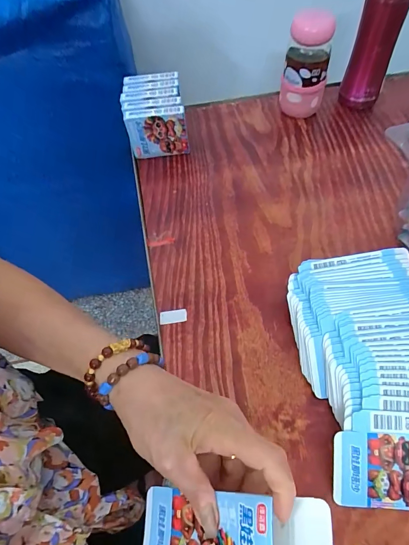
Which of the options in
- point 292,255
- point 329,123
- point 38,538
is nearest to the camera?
point 38,538

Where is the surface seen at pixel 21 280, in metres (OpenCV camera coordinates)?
(-0.167, 0.011, 0.306)

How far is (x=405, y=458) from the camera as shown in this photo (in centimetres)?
25.0

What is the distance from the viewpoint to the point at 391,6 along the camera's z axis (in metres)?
0.491

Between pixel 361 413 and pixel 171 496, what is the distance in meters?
0.181

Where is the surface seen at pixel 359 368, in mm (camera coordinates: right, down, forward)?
(151, 94, 289)

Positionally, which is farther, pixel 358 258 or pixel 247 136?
pixel 247 136

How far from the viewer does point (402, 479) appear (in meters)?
0.247

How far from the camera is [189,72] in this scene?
104.4 cm

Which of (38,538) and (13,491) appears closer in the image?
(13,491)

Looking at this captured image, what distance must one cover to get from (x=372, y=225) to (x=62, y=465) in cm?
47.8

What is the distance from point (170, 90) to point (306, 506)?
23.40 inches

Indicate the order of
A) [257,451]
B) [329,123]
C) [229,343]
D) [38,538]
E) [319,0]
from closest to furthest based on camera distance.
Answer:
[257,451]
[38,538]
[229,343]
[319,0]
[329,123]

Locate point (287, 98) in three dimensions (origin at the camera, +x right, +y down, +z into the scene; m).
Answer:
(0.146, -0.291, 0.581)

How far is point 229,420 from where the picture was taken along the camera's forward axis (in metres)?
0.199

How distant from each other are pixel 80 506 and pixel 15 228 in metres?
0.698

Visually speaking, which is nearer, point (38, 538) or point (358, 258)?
point (38, 538)

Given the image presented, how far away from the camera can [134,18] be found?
1001 millimetres

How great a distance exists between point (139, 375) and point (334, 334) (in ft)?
0.656

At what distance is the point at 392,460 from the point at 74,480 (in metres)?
0.294

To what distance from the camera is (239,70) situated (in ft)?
2.886

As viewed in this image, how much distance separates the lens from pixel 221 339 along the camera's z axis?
36.1cm

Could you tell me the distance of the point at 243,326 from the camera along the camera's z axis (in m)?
0.369
